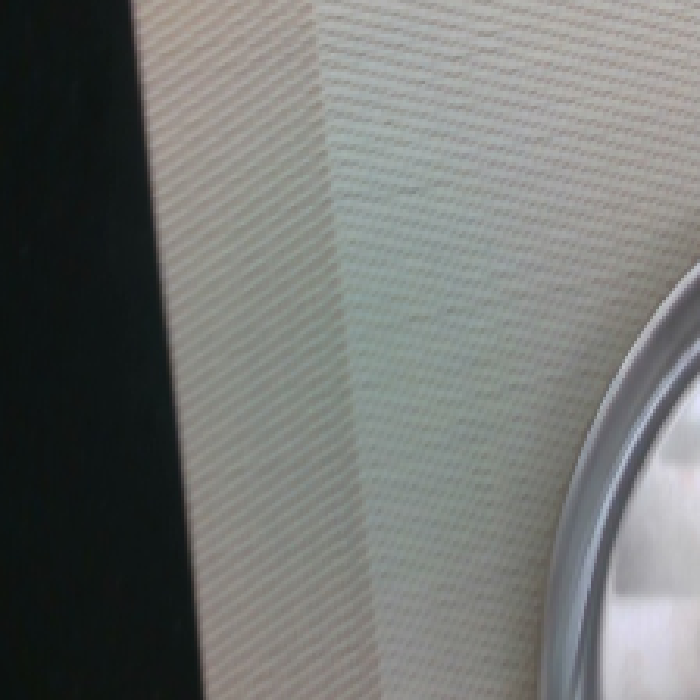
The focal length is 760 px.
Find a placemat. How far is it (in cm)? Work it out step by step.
Location: (439, 314)
Opposite edges: (173, 349), (626, 349)
Span in pixels = 626 - 173 = 453 px
Physical span ≈ 11.0 cm
Distance from the camera = focal length · physical span / span in pixels = 760 · 11.0 / 453 = 18.5 cm
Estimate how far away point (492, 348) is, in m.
0.187
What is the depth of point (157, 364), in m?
0.186
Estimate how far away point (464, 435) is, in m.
0.187
